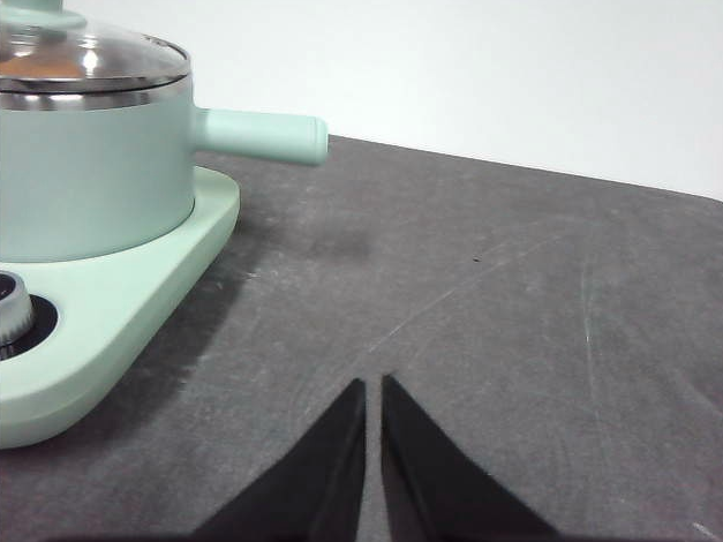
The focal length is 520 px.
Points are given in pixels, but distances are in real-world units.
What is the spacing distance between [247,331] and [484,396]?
15.4cm

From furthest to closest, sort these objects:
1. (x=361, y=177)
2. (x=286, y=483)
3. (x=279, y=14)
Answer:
(x=279, y=14) > (x=361, y=177) > (x=286, y=483)

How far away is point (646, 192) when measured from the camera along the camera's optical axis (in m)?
0.69

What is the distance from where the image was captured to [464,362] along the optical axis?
0.34m

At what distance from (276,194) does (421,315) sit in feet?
0.73

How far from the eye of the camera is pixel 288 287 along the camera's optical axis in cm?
38.6

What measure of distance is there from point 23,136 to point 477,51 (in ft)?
1.80

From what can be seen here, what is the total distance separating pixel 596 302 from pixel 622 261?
0.323ft

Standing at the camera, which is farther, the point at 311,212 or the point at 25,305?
the point at 311,212

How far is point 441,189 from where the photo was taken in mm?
600

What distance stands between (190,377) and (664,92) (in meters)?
0.65

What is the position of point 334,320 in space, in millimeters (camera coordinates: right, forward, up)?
(-18, 359, -34)

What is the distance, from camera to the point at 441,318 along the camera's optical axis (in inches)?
14.84

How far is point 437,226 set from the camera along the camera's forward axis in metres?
0.51

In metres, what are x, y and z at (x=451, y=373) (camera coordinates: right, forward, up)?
(0.057, 0.328, -0.065)

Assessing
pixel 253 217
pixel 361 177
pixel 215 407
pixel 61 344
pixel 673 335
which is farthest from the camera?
pixel 361 177

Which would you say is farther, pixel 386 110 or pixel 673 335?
pixel 386 110

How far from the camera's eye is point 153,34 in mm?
690

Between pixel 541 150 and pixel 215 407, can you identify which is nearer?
pixel 215 407

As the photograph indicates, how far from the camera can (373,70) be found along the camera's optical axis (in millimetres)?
676

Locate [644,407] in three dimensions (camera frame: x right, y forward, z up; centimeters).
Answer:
(17.7, 32.4, -8.6)

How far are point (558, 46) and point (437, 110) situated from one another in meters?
0.16

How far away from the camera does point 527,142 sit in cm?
69.1
